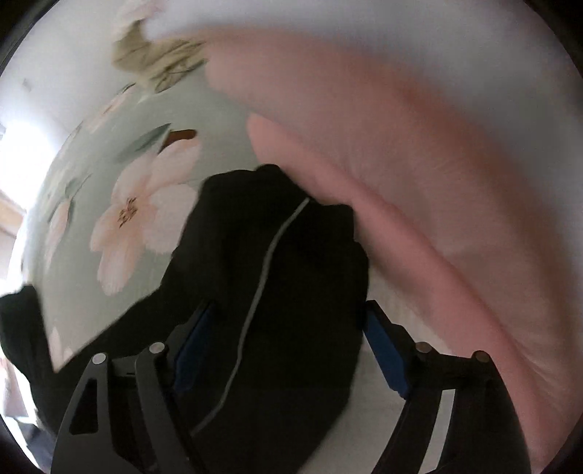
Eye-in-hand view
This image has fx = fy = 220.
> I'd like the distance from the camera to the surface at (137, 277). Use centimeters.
19.3 cm
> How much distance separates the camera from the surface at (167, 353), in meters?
0.068 m
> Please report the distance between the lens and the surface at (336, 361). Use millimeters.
112 mm
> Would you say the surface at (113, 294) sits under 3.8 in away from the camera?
No
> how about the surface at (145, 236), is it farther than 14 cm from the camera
Yes
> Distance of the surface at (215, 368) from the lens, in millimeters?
113 mm
